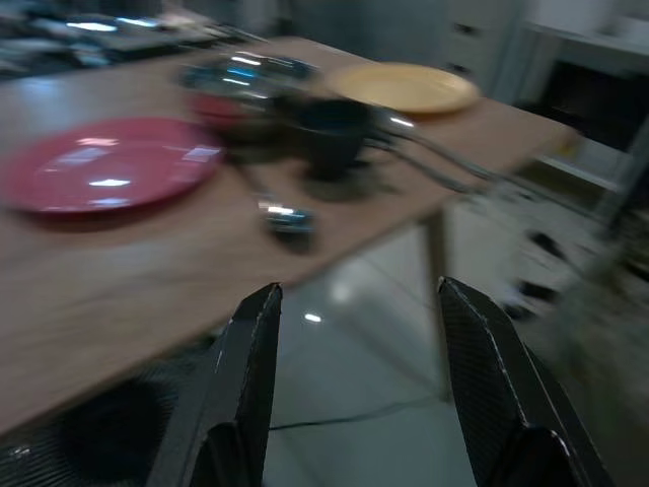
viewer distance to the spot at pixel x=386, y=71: 29.6 in
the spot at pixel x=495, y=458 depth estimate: 2.8 in
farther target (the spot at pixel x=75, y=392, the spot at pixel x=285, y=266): the spot at pixel x=285, y=266
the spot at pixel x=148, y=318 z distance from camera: 12.3 in
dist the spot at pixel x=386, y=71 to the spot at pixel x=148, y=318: 24.4 in
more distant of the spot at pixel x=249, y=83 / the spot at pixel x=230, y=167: the spot at pixel x=249, y=83
